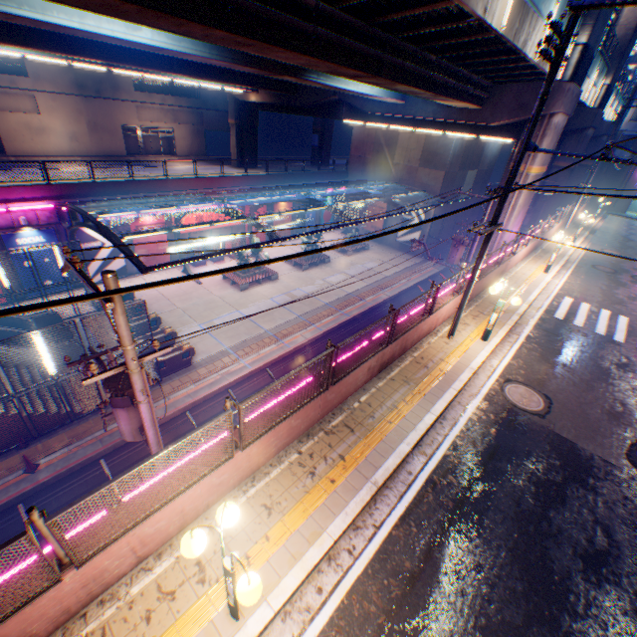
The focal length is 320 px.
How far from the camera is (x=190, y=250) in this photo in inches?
1102

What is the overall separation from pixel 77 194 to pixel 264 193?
1283 centimetres

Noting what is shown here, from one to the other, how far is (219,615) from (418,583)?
3236 millimetres

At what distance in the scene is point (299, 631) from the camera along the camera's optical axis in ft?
15.6

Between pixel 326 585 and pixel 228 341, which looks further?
pixel 228 341

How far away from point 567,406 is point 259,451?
9.17 m

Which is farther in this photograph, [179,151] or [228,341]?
[179,151]

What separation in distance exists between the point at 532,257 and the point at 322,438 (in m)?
20.7

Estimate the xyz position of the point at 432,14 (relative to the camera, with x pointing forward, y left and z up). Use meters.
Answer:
(10.36, -3.71, 9.89)

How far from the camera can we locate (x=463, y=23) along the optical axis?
1015 centimetres

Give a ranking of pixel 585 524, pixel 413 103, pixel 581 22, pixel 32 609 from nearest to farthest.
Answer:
pixel 32 609
pixel 585 524
pixel 581 22
pixel 413 103

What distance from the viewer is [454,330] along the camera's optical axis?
448 inches

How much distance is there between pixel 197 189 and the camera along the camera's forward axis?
26609mm

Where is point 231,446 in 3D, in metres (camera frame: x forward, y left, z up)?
(5.49, 1.50, -2.20)

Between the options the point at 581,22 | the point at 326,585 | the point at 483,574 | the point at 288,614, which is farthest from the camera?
the point at 581,22

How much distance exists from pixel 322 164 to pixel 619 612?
51.3m

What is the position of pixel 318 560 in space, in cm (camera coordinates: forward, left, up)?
(541, -1, -411)

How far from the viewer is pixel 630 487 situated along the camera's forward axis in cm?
739

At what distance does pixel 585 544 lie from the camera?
6.21m

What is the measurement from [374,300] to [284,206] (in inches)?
599

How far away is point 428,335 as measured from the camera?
11.5 m

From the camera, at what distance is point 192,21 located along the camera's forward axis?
7.30 m

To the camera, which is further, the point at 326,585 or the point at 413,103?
the point at 413,103
